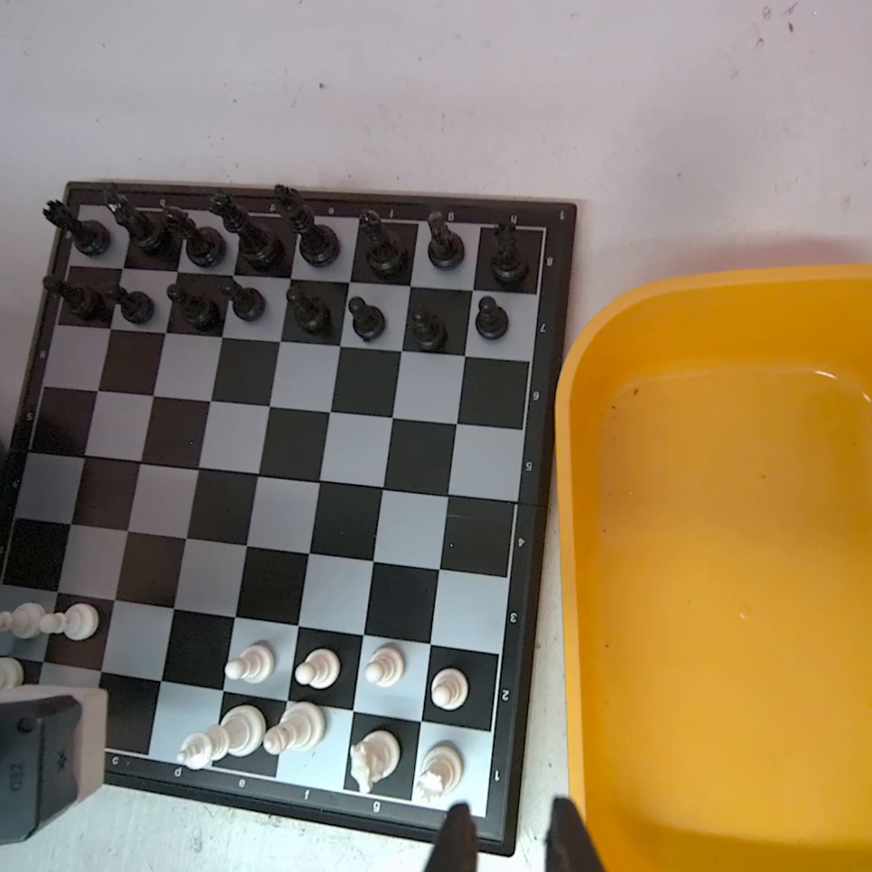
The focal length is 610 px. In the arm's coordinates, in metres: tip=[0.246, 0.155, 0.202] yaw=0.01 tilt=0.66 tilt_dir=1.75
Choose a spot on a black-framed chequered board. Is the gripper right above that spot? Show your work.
Black-framed chequered board: pixel (262, 481)
Spot straight below the gripper: (548, 685)
Offset right in the picture ≈ -0.137 m
Offset up in the picture ≈ 0.090 m
Picture right, in the arm's axes = (cos(yaw), sin(yaw)) = (cos(0.01), sin(0.01)) = (1.000, 0.010)
Picture up, in the arm's axes = (-sin(yaw), cos(yaw)) = (-0.010, 1.000)
Move = offset right * picture right + offset up * picture up = -0.137 * (1.000, 0.010) + 0.090 * (-0.010, 1.000) = (-0.138, 0.089) m
New position = tip + move = (0.246, 0.155) + (-0.138, 0.089) = (0.108, 0.244) m
Length of the move = sqrt((-0.138)^2 + 0.089^2) = 0.164 m
Lined up (within 0.02 m)? 0.164 >= 0.02, so no
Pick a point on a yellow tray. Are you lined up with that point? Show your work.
Yellow tray: pixel (826, 777)
Spot straight below the gripper: (548, 685)
Offset right in the picture ≈ 0.120 m
Offset up in the picture ≈ -0.034 m
Picture right, in the arm's axes = (cos(yaw), sin(yaw)) = (cos(0.01), sin(0.01)) = (1.000, 0.010)
Picture up, in the arm's axes = (-sin(yaw), cos(yaw)) = (-0.010, 1.000)
Move = offset right * picture right + offset up * picture up = 0.120 * (1.000, 0.010) + (-0.034) * (-0.010, 1.000) = (0.120, -0.033) m
New position = tip + move = (0.246, 0.155) + (0.120, -0.033) = (0.366, 0.122) m
Length of the move = sqrt(0.120^2 + (-0.033)^2) = 0.124 m
Lined up (within 0.02 m)? 0.124 >= 0.02, so no
